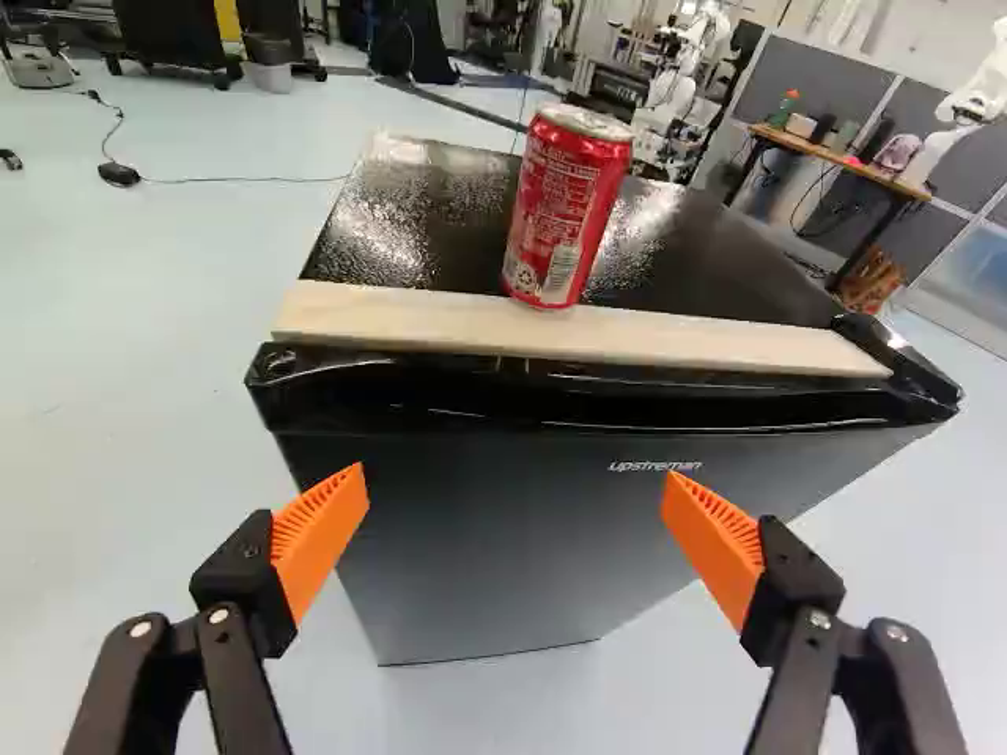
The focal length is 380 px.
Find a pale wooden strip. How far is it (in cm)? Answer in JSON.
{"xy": [581, 332], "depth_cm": 24.9}
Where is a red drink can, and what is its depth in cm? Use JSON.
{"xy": [568, 205], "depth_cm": 20.3}
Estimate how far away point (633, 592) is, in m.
0.529
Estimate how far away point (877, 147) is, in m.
2.329
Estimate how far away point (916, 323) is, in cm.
260.1
